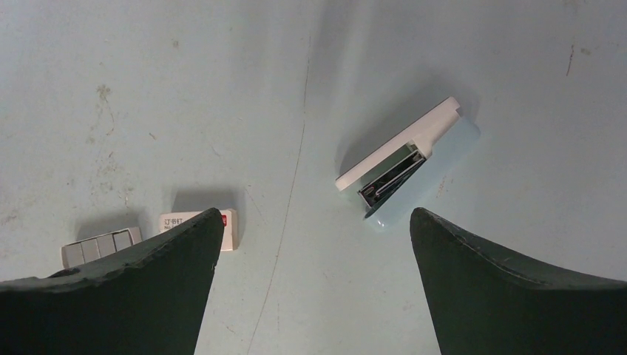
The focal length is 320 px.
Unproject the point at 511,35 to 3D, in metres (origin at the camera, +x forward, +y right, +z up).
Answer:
(0.251, 0.156, 0.114)

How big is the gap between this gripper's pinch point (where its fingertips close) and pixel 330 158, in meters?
0.107

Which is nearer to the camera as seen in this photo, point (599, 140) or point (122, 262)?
point (122, 262)

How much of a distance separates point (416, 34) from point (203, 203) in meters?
0.217

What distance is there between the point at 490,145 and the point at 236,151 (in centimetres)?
19.9

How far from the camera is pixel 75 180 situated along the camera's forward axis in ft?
0.837

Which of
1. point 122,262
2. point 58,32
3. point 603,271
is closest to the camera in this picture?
point 122,262

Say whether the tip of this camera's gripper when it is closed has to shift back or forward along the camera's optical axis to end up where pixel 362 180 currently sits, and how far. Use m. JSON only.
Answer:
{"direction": "forward", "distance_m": 0.094}

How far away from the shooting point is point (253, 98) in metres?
0.254

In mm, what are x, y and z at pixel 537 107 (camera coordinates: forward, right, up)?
(247, 174, 55)

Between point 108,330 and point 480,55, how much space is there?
285 millimetres

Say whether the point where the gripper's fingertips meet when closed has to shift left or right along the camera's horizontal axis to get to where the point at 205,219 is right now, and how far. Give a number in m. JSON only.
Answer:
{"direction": "left", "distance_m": 0.044}

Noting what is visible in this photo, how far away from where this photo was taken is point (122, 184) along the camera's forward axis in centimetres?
25.4

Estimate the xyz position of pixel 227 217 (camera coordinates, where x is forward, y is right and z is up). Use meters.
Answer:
(0.236, -0.066, -0.030)

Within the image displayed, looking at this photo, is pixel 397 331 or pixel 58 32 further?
pixel 58 32

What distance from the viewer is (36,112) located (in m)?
0.259

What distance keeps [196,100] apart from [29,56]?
147 mm

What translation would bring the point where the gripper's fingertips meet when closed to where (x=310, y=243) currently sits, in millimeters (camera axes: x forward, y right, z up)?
(97, -3, -33)

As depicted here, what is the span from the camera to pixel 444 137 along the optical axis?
0.224 metres

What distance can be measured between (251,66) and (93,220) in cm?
17.7

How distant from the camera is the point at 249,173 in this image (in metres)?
0.251

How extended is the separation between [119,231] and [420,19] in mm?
287

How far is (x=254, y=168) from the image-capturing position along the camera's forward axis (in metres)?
0.251

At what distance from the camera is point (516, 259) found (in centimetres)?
8.5

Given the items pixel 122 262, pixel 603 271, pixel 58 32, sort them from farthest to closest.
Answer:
pixel 58 32, pixel 603 271, pixel 122 262

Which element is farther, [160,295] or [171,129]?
[171,129]

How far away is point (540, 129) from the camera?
24.6cm
